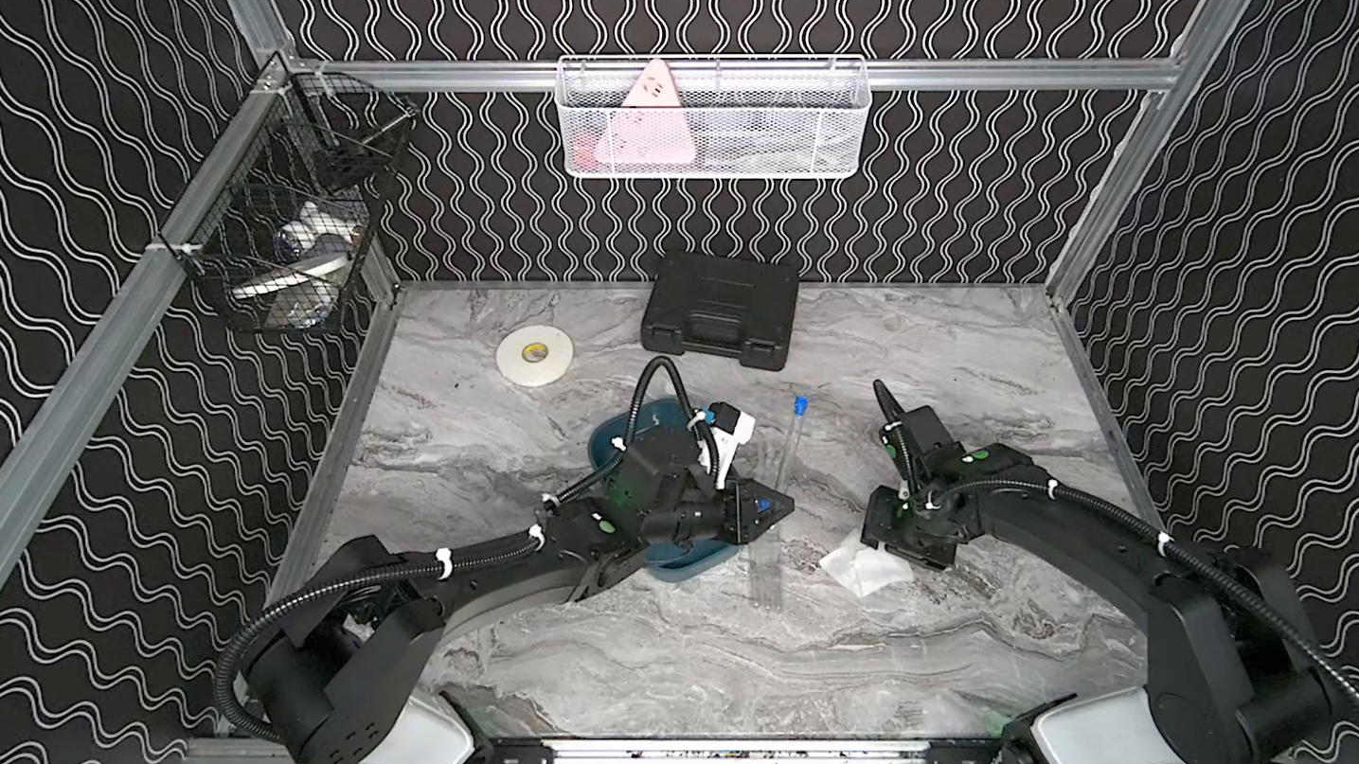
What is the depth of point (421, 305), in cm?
121.5
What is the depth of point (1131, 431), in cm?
108.7
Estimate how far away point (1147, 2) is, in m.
0.903
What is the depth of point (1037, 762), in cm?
66.1
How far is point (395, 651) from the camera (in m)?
0.438
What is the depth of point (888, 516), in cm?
81.4
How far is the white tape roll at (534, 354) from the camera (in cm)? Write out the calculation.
Physical size ≈ 11.5 cm
Endpoints: (509, 379), (559, 328)
Apparent size = sqrt((559 - 509)^2 + (379 - 328)^2) = 71 px
Focal length ≈ 710 px
Distance = focal length * physical size / apparent size = 710 * 11.5 / 71 = 115.0 cm
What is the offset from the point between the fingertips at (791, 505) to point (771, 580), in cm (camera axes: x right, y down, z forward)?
-1.0, 11.8, 10.2
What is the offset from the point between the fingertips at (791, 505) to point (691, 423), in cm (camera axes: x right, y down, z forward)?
-11.3, -9.7, -5.1
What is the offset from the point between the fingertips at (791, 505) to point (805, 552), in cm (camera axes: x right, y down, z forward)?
3.8, 8.9, 13.0
